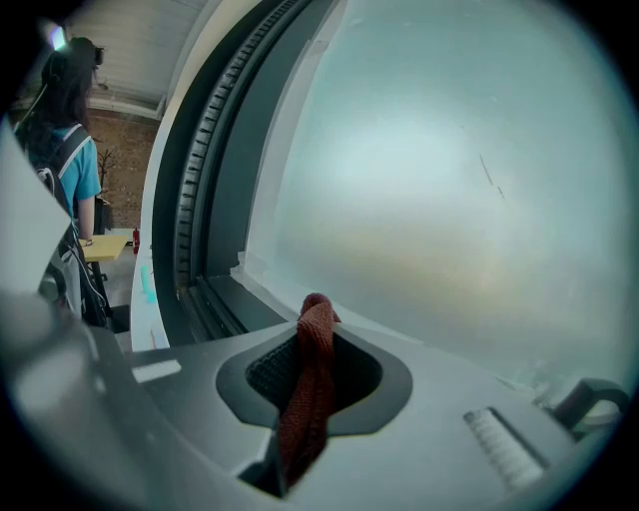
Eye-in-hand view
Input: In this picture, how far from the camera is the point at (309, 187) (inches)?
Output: 5.3
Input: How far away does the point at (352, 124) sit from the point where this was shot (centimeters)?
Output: 10.7
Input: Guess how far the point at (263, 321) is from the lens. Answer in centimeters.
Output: 12.6
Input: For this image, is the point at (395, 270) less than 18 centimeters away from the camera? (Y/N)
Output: Y
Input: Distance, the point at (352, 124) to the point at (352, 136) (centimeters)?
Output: 1.3
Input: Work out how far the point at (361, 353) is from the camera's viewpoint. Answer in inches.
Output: 2.6
